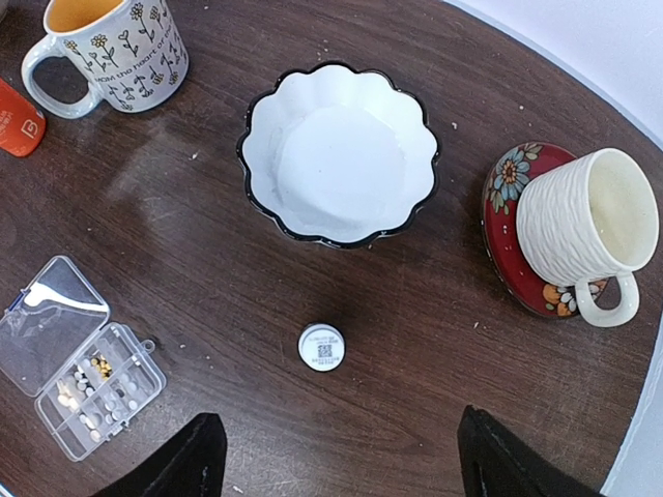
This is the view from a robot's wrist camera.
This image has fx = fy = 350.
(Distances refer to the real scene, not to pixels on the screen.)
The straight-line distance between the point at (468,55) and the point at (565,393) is 34 cm.
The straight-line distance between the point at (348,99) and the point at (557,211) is 18 cm.
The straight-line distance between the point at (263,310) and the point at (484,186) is 21 cm.
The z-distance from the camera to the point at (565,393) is 26 cm.
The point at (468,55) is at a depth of 31 cm.
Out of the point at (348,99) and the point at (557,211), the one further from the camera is the point at (348,99).
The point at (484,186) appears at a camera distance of 28 cm.
